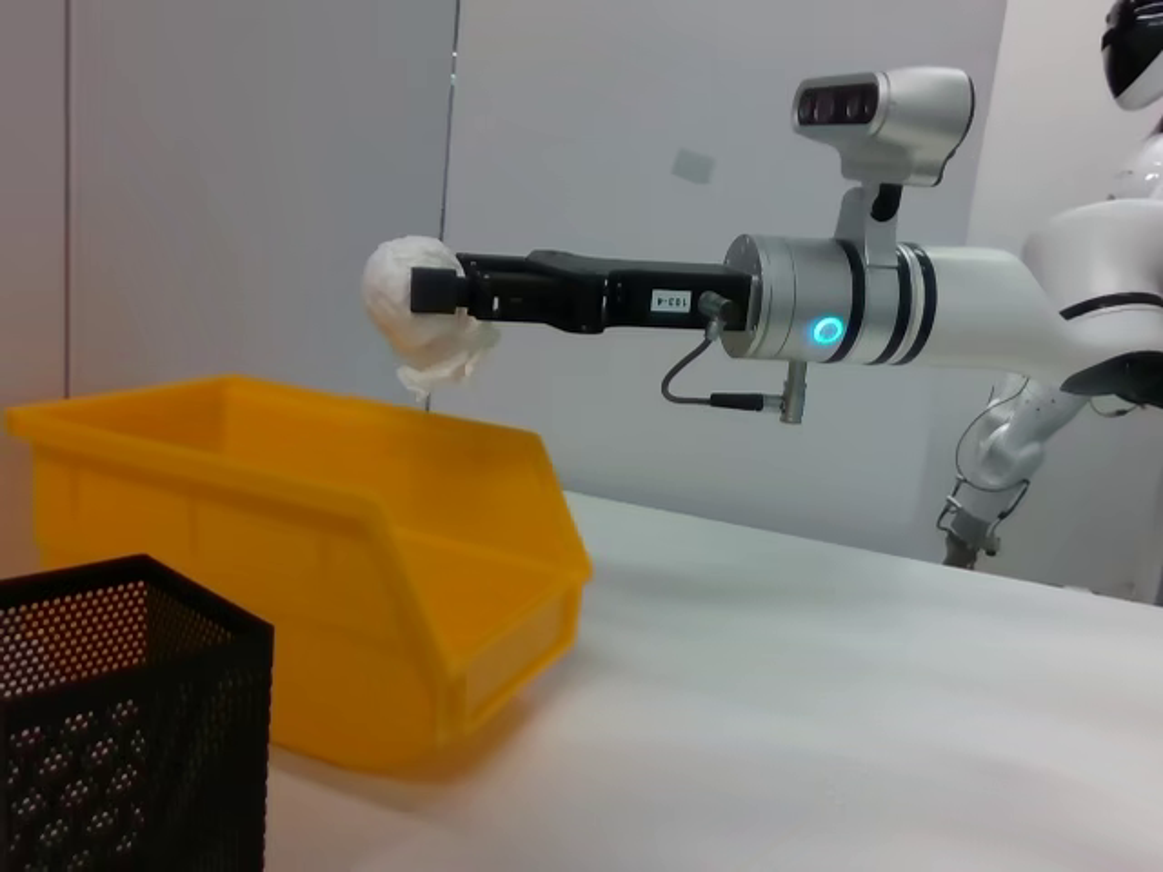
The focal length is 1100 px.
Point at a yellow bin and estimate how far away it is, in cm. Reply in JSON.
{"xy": [329, 522], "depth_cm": 40.9}
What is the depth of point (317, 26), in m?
0.68
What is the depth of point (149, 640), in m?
0.35
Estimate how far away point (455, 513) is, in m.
0.53
